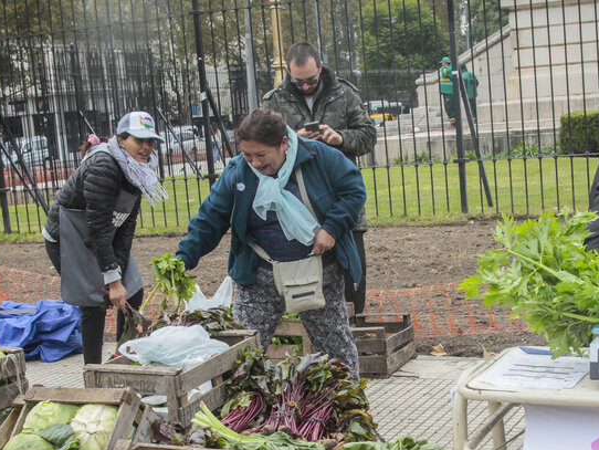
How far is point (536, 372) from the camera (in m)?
2.729
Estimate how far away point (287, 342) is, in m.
6.363
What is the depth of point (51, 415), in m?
4.055
